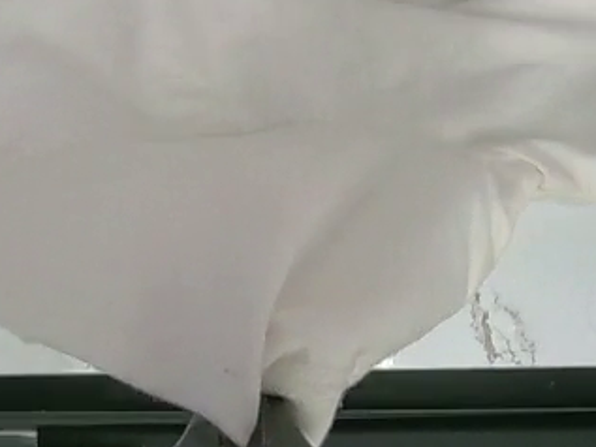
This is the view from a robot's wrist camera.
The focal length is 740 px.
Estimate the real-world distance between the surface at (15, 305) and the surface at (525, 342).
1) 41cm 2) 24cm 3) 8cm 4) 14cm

2

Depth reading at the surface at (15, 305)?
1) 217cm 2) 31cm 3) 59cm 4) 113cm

2

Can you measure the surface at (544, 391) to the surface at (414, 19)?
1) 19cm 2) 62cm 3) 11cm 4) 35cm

1

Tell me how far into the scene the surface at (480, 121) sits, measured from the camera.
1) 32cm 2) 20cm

1

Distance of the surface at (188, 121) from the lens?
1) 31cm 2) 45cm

1

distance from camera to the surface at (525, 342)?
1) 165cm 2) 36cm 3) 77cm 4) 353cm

2

